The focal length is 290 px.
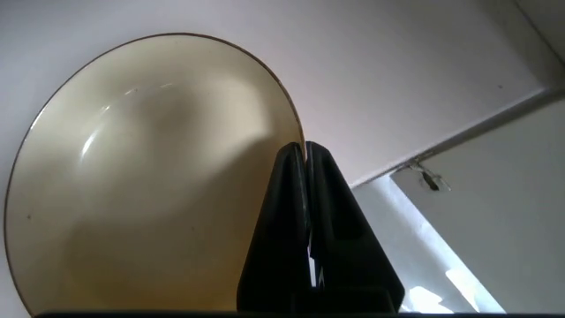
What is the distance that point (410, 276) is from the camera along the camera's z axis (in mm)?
479

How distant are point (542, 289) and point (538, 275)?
0.068 ft

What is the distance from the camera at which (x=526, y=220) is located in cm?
22.8

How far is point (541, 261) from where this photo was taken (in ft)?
0.794

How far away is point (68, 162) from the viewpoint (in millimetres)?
171

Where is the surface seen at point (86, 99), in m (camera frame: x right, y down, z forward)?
(-0.119, -0.036, 0.174)

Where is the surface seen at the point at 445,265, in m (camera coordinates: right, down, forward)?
(0.268, 0.176, 0.474)

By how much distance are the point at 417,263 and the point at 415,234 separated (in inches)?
1.86

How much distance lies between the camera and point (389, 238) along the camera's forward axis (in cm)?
49.3

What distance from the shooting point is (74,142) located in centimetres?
17.4

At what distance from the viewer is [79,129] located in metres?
0.176

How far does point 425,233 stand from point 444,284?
85mm

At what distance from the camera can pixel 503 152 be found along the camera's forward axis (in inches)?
8.24

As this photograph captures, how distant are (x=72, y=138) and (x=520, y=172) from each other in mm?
299

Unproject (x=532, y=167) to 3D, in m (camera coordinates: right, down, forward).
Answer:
(0.169, 0.006, 0.194)

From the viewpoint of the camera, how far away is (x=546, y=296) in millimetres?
264
